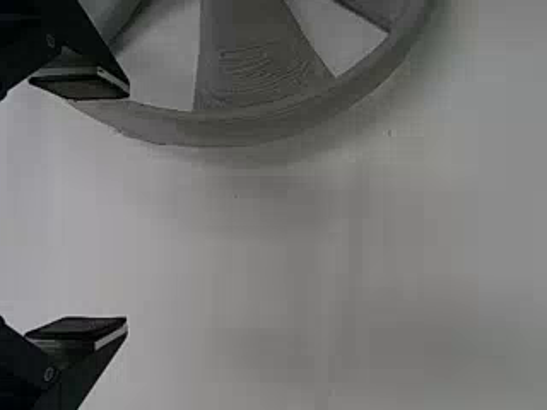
<question>Tell me which of pixel 226,120 and pixel 392,347 is more distant from the lens.</question>
<answer>pixel 392,347</answer>
<question>Range to pixel 358,29 (millimetres)? No need to be exact.</question>
<answer>approx. 247 millimeters</answer>
<question>From the camera, how far is pixel 88,164 (millimetres)? No need to be exact.</question>
<answer>approx. 246 millimeters</answer>
<question>Is pixel 310,322 more distant from the camera than 100 millimeters? (yes/no)</question>
<answer>yes</answer>
<question>Depth of pixel 65,103 from the viewer (millimetres)? No need to be exact.</question>
<answer>approx. 250 millimeters</answer>
